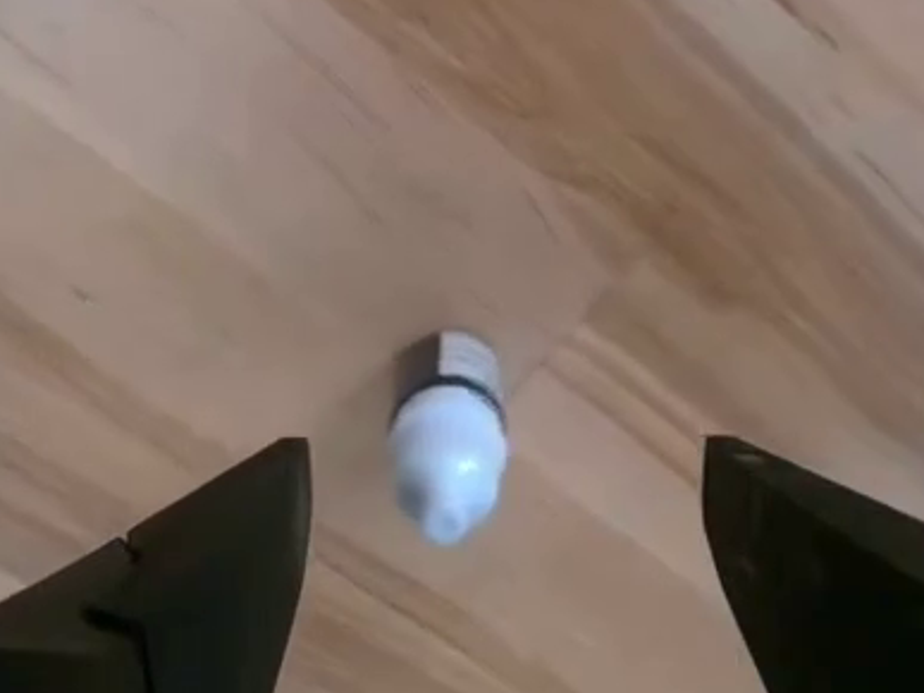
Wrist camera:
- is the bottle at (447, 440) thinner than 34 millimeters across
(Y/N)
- Y.
